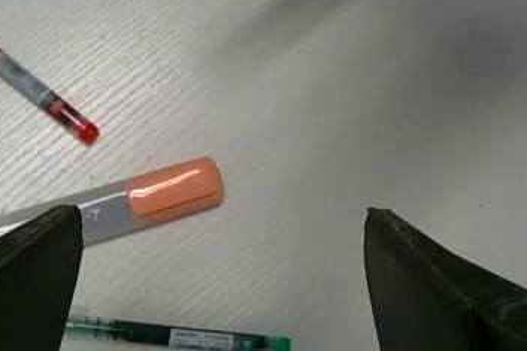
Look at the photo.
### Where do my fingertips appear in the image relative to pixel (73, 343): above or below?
above

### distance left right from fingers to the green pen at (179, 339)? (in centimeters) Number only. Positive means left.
2.3

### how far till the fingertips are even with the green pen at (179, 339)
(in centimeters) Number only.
2.4

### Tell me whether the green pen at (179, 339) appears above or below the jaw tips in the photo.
below

